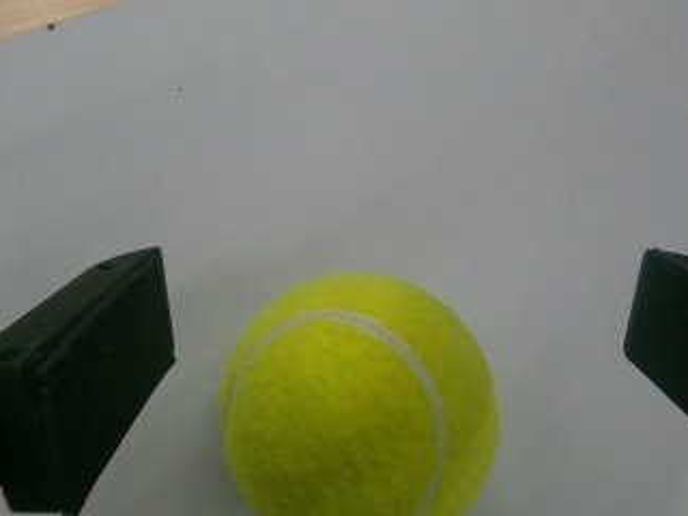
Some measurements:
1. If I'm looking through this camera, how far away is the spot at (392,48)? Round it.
22cm
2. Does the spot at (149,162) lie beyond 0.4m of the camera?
No
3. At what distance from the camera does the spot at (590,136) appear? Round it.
23cm
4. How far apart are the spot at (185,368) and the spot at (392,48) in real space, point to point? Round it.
17cm
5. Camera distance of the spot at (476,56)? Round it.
24cm
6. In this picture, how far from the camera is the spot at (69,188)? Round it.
16cm
